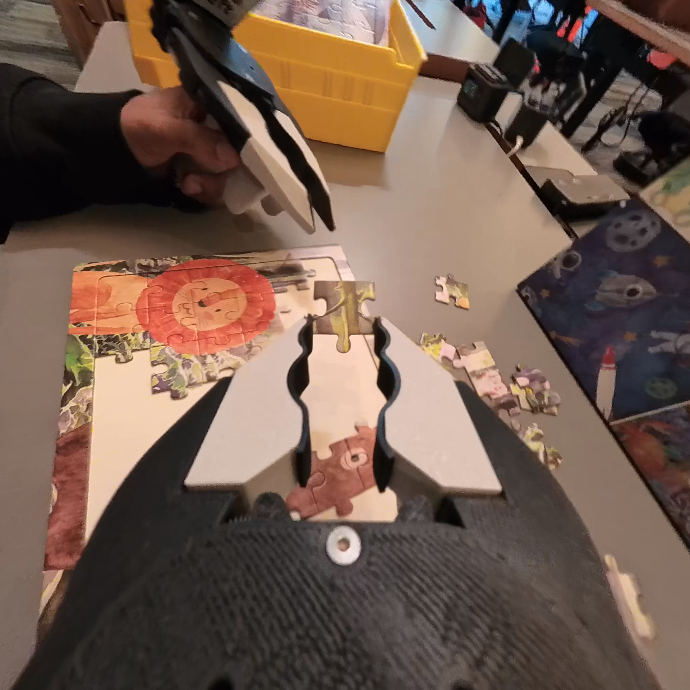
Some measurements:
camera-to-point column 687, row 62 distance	113.9 cm
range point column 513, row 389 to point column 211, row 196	30.4 cm
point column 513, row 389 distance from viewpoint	24.6 cm
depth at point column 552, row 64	190.7 cm
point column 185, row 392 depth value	19.1 cm
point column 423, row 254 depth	30.8 cm
